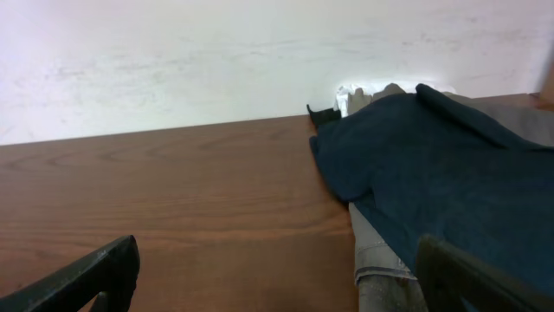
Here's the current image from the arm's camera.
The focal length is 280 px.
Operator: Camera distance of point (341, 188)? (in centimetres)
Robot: 34.8 centimetres
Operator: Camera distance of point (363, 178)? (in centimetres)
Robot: 32.7 centimetres
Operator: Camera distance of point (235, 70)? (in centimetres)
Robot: 56.5 centimetres
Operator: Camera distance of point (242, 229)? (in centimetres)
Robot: 34.1 centimetres
